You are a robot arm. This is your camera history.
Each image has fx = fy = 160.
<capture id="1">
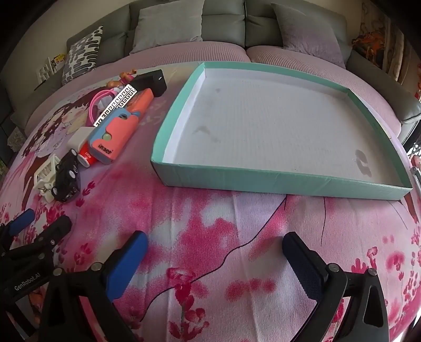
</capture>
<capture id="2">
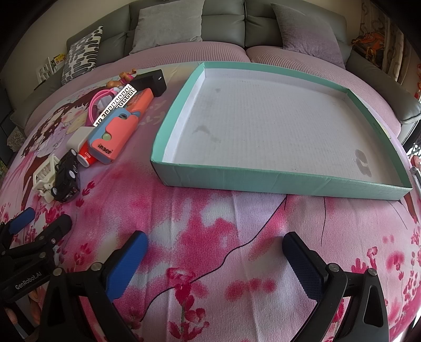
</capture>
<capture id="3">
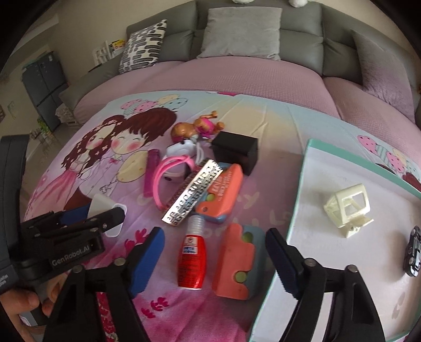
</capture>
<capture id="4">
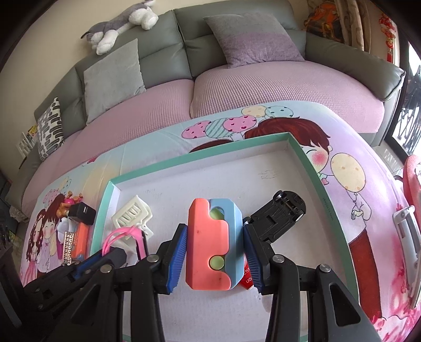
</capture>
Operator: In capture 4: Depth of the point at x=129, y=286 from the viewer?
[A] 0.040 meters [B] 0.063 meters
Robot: [B]
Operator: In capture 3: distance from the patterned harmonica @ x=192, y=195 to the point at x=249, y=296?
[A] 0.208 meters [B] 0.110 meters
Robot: [B]
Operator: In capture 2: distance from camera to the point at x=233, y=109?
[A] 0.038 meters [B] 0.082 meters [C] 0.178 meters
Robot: [C]
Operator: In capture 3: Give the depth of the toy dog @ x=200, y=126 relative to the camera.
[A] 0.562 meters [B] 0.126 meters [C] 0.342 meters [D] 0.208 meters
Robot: [D]
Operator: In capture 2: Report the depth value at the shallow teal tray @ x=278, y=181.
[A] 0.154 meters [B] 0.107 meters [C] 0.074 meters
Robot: [B]
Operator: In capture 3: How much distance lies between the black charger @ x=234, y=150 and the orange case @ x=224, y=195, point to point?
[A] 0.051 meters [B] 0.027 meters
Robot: [A]
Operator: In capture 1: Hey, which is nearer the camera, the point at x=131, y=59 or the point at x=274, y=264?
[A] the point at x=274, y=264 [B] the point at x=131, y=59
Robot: [A]
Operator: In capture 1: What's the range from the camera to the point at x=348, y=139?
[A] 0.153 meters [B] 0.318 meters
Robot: [A]
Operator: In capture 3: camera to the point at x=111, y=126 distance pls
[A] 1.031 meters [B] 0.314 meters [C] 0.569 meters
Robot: [B]
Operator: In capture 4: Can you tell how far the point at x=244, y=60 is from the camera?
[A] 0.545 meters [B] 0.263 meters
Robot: [A]
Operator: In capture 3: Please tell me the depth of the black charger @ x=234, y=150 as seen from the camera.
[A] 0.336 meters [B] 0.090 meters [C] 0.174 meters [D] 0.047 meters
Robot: [C]
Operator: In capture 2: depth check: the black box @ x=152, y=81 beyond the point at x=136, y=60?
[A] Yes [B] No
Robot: [B]
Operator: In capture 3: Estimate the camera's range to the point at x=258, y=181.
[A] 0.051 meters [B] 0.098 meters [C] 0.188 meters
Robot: [C]
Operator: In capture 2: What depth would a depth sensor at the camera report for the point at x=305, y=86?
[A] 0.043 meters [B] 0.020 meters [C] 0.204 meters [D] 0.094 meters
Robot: [C]
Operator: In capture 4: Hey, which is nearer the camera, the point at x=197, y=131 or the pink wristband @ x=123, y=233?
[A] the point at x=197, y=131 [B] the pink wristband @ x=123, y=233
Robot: [B]
